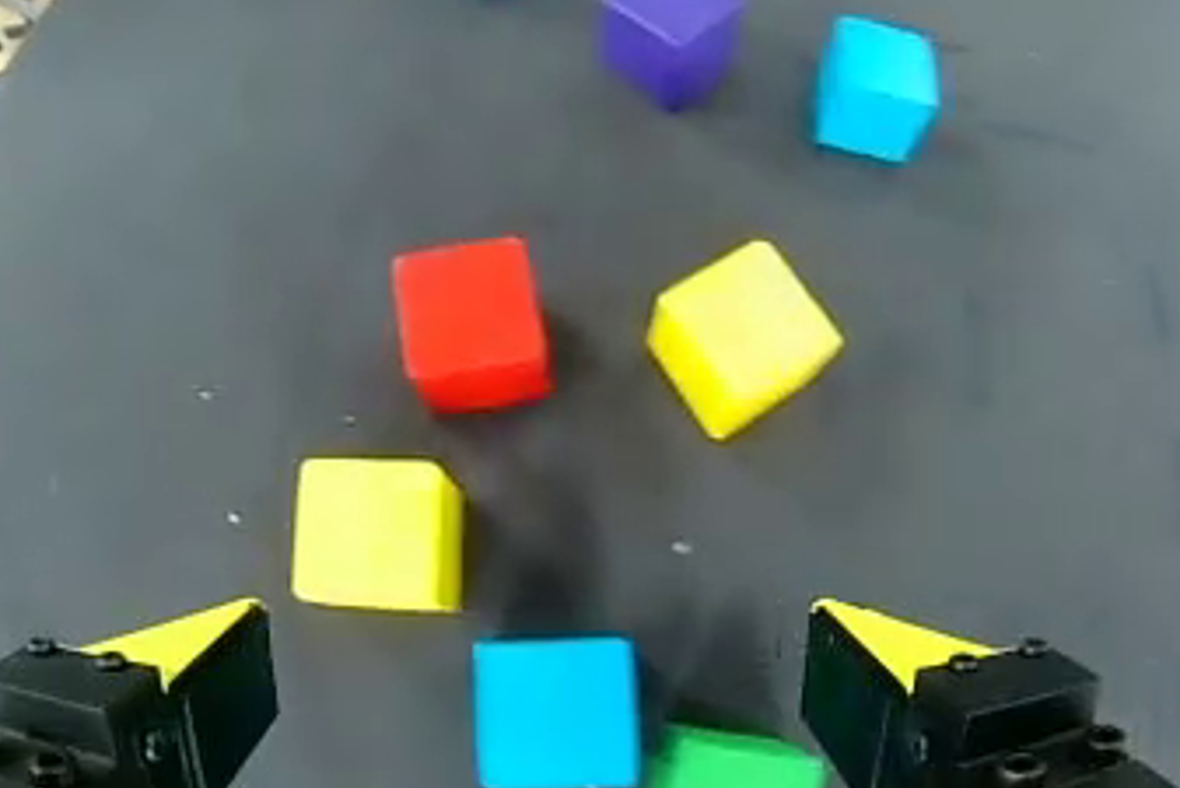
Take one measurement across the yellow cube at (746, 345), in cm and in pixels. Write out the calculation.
Actual size ≈ 3.3 cm
Endpoints: (700, 275), (782, 398)
Size in the image = √((782 − 700)² + (398 − 275)²) = 148 px
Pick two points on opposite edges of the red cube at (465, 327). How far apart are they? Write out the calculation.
Actual size ≈ 3.1 cm
Endpoints: (399, 337), (541, 317)
Size in the image = √((541 − 399)² + (337 − 317)²) = 143 px
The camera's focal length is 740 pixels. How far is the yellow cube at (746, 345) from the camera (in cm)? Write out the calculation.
Distance from the camera = focal length × actual size / size in the image = 740 × 3.3 / 148 = 16.5 cm
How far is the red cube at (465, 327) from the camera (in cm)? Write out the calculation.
Distance from the camera = focal length × actual size / size in the image = 740 × 3.1 / 143 = 16.0 cm
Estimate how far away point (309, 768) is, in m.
0.15
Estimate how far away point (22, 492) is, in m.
0.18
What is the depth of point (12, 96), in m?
0.23
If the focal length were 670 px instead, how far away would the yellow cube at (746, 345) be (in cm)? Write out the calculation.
Distance from the camera = focal length × actual size / size in the image = 670 × 3.3 / 148 = 14.9 cm
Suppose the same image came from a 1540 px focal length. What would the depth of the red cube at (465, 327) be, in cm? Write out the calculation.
Distance from the camera = focal length × actual size / size in the image = 1540 × 3.1 / 143 = 33.4 cm
